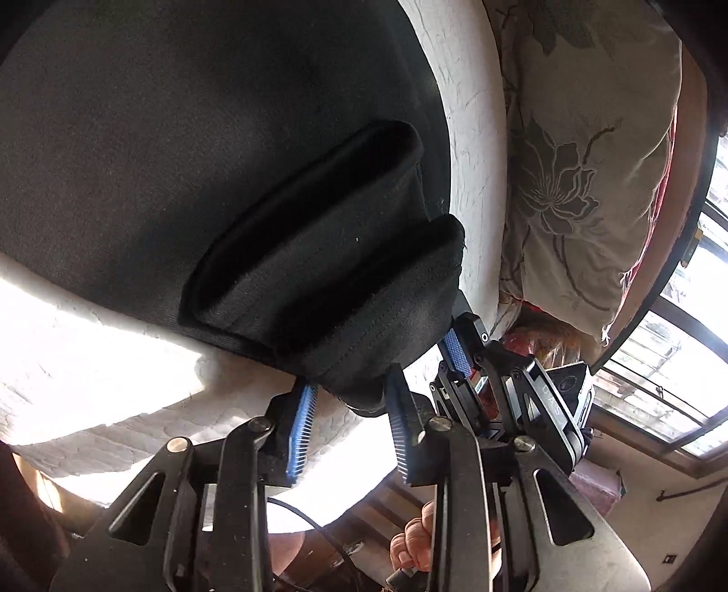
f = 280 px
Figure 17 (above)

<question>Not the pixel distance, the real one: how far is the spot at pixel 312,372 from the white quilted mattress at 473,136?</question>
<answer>about 22.9 centimetres</answer>
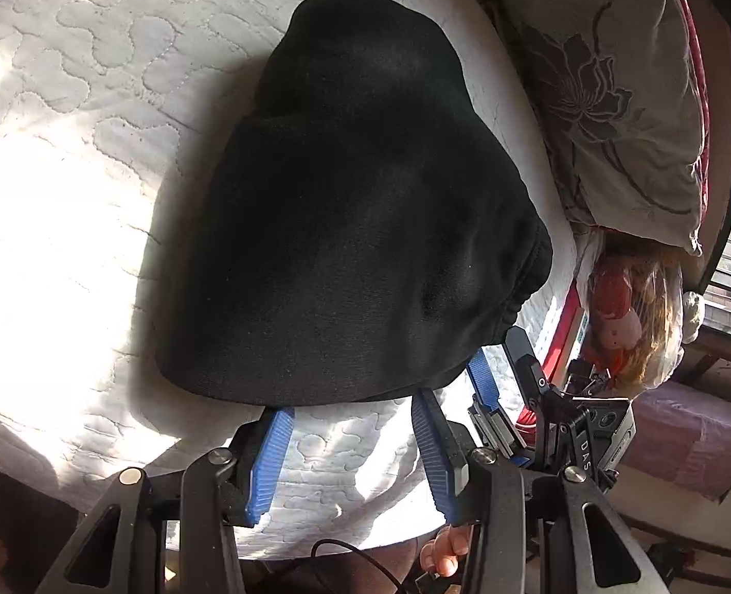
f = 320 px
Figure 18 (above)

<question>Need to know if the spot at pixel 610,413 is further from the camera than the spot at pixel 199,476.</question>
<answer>yes</answer>
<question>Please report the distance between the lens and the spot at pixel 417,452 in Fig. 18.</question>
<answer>about 27.2 centimetres</answer>
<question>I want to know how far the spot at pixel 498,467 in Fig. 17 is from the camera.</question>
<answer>about 6.4 centimetres</answer>
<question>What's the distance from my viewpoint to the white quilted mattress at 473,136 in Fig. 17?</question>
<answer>about 19.7 centimetres</answer>
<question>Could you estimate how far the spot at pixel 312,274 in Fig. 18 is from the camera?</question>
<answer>about 9.3 centimetres</answer>
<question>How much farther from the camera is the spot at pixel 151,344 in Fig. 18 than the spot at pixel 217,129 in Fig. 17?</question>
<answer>4.0 centimetres</answer>
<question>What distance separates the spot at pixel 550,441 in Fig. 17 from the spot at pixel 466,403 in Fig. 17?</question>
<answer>about 8.2 centimetres</answer>
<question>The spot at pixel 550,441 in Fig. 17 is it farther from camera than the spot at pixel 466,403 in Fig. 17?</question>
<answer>no</answer>
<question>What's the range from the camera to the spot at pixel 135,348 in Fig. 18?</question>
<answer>about 9.8 centimetres</answer>
